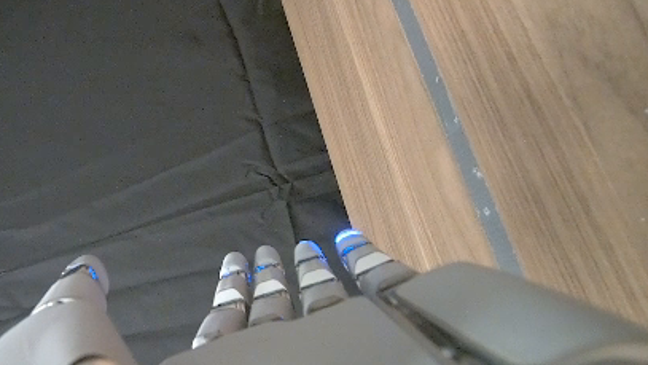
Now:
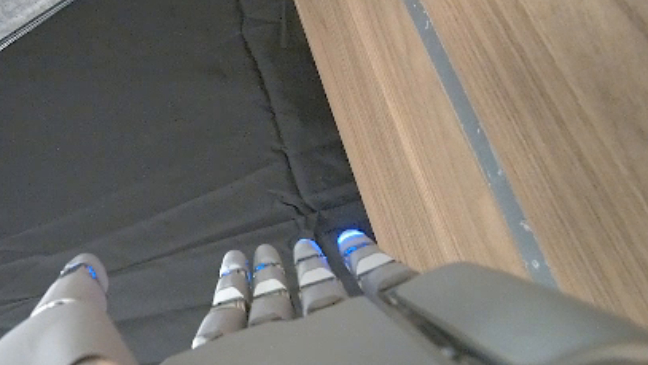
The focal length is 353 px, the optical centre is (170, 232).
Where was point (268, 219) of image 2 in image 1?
[242, 189]
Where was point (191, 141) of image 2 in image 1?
[167, 110]
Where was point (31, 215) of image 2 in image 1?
[2, 189]
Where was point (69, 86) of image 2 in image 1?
[41, 54]
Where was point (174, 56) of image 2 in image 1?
[149, 23]
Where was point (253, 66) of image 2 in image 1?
[230, 33]
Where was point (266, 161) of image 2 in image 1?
[241, 131]
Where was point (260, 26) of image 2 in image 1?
out of view
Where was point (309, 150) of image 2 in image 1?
[284, 120]
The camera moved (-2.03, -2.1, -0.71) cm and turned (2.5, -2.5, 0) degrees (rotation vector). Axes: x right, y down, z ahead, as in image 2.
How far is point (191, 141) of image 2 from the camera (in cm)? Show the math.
Same point in image 1: (167, 110)
Lens distortion: small, but non-square pixels can throw off triangulation
Estimated depth: about 74.1 cm
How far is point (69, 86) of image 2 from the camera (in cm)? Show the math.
Same point in image 1: (41, 54)
Lens distortion: small, but non-square pixels can throw off triangulation
Estimated depth: about 93.3 cm
